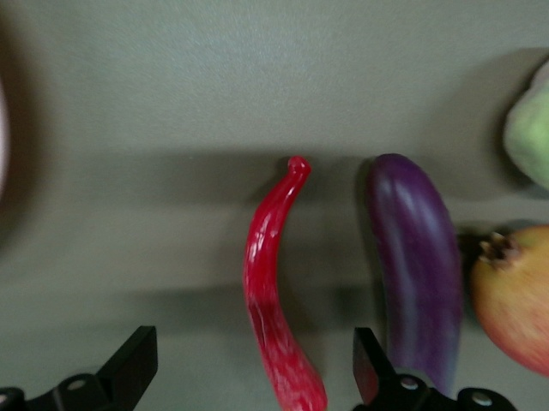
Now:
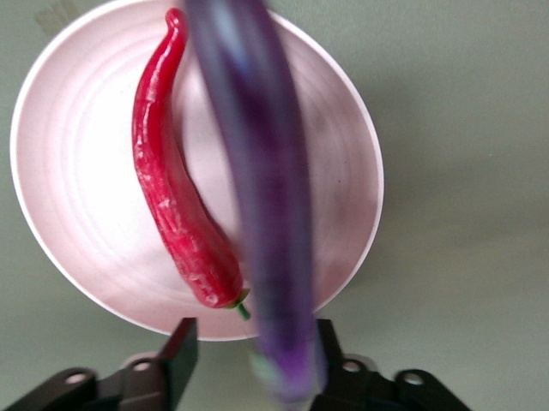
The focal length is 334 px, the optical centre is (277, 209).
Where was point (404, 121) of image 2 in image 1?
[81, 91]
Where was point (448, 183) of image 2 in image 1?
[134, 181]
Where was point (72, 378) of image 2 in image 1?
on the gripper
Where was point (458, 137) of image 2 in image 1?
[146, 129]
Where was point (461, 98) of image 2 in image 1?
[149, 84]
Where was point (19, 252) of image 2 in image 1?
out of view
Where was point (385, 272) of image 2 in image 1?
[58, 275]
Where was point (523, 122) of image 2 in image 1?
[218, 132]
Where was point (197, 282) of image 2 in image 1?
moved
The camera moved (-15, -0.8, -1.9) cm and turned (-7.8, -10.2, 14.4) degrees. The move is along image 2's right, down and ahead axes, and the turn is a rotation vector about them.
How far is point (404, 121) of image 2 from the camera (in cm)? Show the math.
Match in image 1: (81, 91)
Lens distortion: small
Corrected for the turn = (81, 91) rotated by (7.8, 10.2, -14.4) degrees = (120, 95)
Disparity in x = 120 - 404 = -284 px
Pixels from centre = 120 - 277 = -157 px
Depth = (focal length * move right - pixels from centre * move ahead) / disparity = (334 * (-15) - (-157) * (-1.9)) / (-284) = (-5010 - 298.3) / (-284) = -5308.3 / (-284) = 18.7 cm
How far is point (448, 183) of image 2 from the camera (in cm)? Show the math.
Match in image 1: (134, 181)
Lens distortion: small
Corrected for the turn = (134, 181) rotated by (7.8, 10.2, -14.4) degrees = (190, 166)
Disparity in x = 190 - 448 = -258 px
Pixels from centre = 190 - 277 = -87 px
Depth = (focal length * move right - pixels from centre * move ahead) / disparity = (334 * (-15) - (-87) * (-1.9)) / (-258) = (-5010 - 165.3) / (-258) = -5175.3 / (-258) = 20.1 cm
